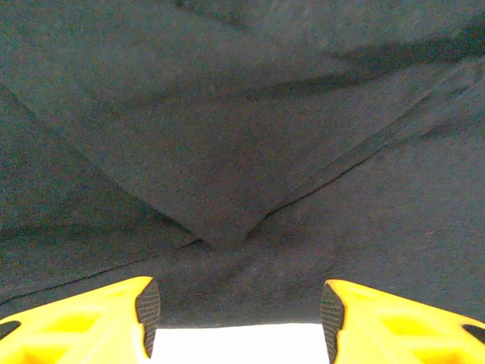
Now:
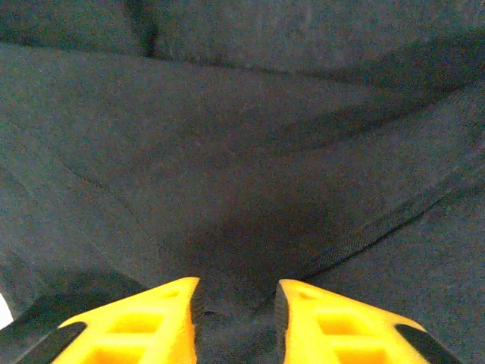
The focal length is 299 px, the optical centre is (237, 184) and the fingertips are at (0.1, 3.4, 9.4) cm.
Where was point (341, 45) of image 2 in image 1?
[326, 35]
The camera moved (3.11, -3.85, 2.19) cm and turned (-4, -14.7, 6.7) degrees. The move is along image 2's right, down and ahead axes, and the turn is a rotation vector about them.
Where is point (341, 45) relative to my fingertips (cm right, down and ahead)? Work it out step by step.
In image 1: (326, 35)
Lens distortion: small
Without the rotation = (326, 35) rotated by (4, 14.7, -6.7) degrees = (401, -27)
Disparity in y = -27 − 45 = -72 px
Pixels from centre = -27 − 184 = -211 px
Depth = (focal length × move down − pixels from centre × move ahead) ÷ disparity = (299 × (-3.85) − (-211) × 2.19) ÷ (-72) = (-1151.15 − (-462.09)) ÷ (-72) = -689.06 ÷ (-72) = 9.6 cm
Right of the camera = (x − centre x) × depth ÷ focal length = (341 − 237) × 9.6 ÷ 299 = 3.3 cm
Down from the camera = (y − centre y) × depth ÷ focal length = (45 − 184) × 9.6 ÷ 299 = -4.5 cm
From the fingertips = (right, down, depth) − fingertips = (3.3, -4.5, 9.6) − (0.1, 3.4, 9.4) = (3.2, -7.9, 0.2) cm
Between the fingers? no
